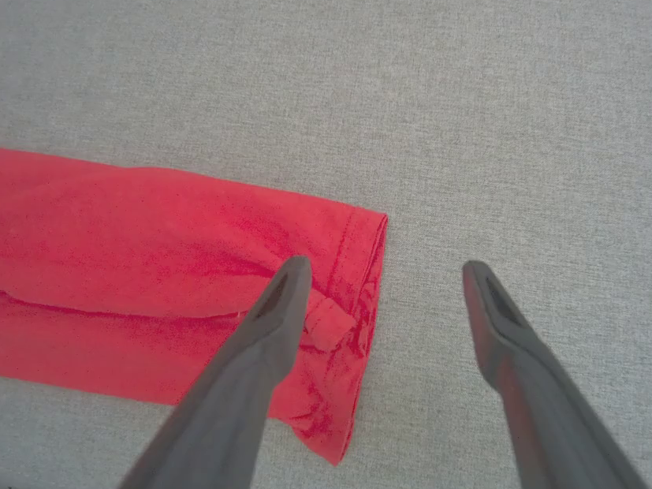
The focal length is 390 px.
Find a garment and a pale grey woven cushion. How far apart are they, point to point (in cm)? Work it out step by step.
Garment: at (72, 272), depth ≈ 20.8 cm
Pale grey woven cushion: at (594, 113), depth ≈ 23.0 cm
Offset across the image ≈ 30.9 cm
Depth offset = 23.0 - 20.8 = 2.2 cm
Straight-line distance = √(offset across the image² + depth offset²) = √(30.9² + 2.2²) = 31.0 cm
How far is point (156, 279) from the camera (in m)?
0.20
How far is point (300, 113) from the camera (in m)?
0.24
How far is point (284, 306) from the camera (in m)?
0.09
